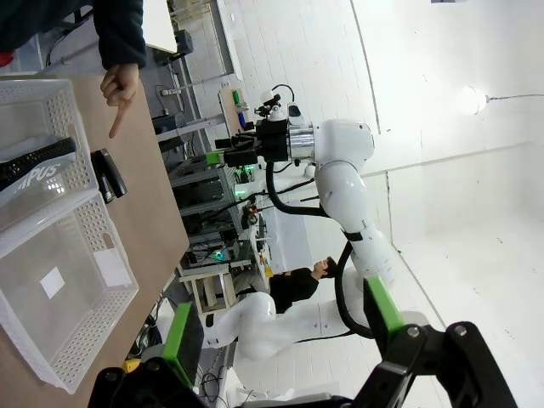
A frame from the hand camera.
[request] How far is the spot at <507, 337> from me, looking through this camera? A rough figure will do. Write numbers in words.
[reply] six feet
[request] closer one? the spot at <467, 283> / the spot at <525, 174>
[reply] the spot at <467, 283>
[request] how much farther is the spot at <428, 118> compared to the spot at <125, 33>
A rough figure will do. Write numbers in words.
[reply] ten feet
